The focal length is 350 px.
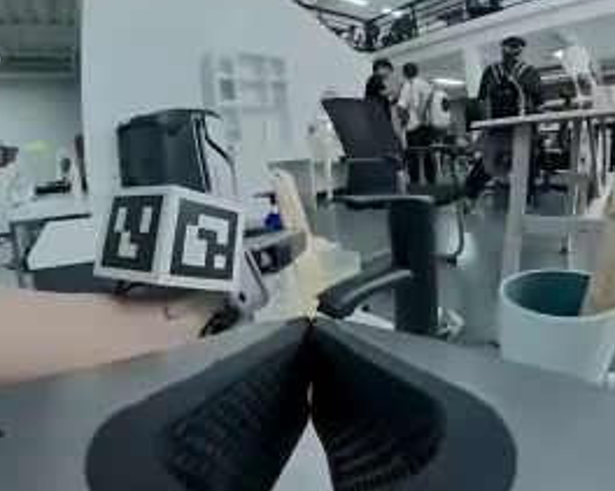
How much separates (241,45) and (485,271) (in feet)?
11.090

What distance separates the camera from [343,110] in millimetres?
1736

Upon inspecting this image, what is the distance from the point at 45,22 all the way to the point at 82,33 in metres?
2.119

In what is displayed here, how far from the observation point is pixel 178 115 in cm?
216.5

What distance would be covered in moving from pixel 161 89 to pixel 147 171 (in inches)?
48.13

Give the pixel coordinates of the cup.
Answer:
[560, 322]

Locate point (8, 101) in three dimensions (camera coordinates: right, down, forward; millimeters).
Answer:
(-4165, -1718, 3735)

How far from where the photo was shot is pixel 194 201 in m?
0.236

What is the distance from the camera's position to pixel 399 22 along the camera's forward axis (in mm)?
6180

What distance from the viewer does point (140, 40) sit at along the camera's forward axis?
8.864ft

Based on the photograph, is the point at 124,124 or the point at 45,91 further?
the point at 45,91

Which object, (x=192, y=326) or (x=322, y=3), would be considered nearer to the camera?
(x=192, y=326)

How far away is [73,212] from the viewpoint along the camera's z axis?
5.598 ft

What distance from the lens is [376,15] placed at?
7.362 meters

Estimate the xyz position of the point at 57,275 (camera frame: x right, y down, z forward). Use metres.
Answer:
(-0.618, 0.103, 0.799)

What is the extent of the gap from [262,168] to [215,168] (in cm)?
114.8

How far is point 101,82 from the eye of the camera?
7.397 ft
